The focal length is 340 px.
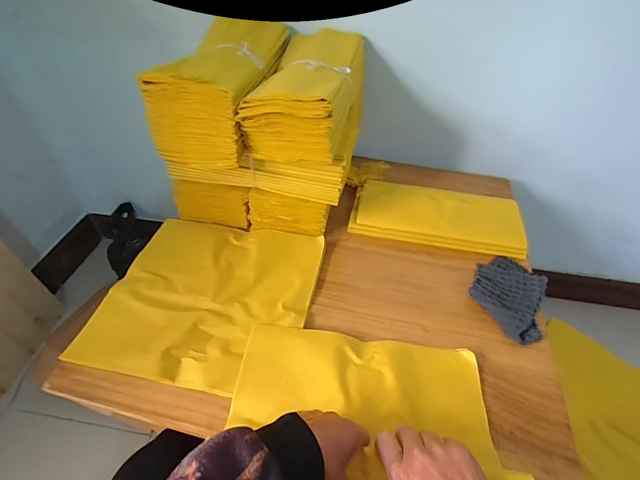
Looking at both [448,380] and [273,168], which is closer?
[448,380]

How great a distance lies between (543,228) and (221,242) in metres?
0.94

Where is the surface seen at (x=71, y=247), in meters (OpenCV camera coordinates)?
(-0.807, 0.024, 1.102)

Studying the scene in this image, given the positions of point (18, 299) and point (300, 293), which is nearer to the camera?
point (300, 293)

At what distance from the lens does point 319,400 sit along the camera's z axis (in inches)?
16.26

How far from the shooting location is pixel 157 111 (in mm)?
503

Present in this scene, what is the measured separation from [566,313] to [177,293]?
1087 mm

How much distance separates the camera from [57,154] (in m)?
1.05

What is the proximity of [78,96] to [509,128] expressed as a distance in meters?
1.35

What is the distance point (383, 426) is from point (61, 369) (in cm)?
42.6

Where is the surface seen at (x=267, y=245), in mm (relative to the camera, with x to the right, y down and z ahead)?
(-95, 10, 606)

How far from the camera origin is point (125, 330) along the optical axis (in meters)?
0.48

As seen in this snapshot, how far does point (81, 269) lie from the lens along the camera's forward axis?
3.744 ft

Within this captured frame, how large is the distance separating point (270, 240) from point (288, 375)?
250 millimetres

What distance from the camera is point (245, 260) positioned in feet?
1.93

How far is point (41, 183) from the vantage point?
3.333 ft

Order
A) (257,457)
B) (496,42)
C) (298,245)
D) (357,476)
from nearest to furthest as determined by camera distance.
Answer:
(257,457) → (357,476) → (298,245) → (496,42)

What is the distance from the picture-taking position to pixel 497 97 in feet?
3.27

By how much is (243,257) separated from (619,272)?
3.480ft

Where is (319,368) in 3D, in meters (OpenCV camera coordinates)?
(-0.001, 0.168, 0.443)

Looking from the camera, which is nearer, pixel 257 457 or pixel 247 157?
pixel 257 457

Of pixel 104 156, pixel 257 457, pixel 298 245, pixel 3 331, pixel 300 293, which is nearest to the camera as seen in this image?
pixel 257 457

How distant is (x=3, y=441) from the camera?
0.78 metres
